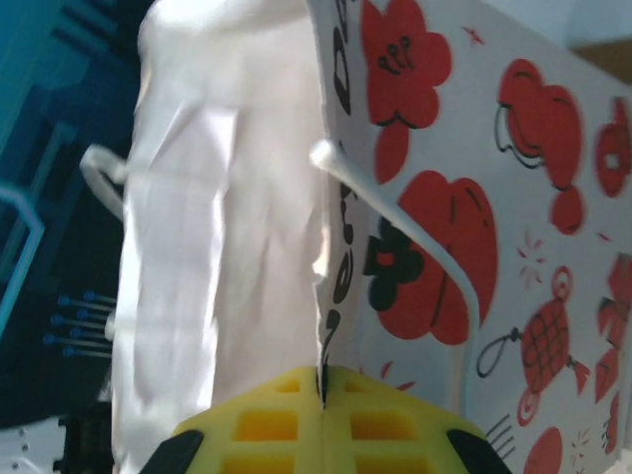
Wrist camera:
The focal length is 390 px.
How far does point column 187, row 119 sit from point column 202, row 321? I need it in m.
0.101 m

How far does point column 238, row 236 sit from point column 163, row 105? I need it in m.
0.073 m

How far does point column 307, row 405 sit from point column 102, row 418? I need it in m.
0.514 m

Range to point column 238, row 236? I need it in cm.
About 20.8 cm from the camera.

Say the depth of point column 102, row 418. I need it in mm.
Approximately 470 mm.

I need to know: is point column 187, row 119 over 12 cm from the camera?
yes

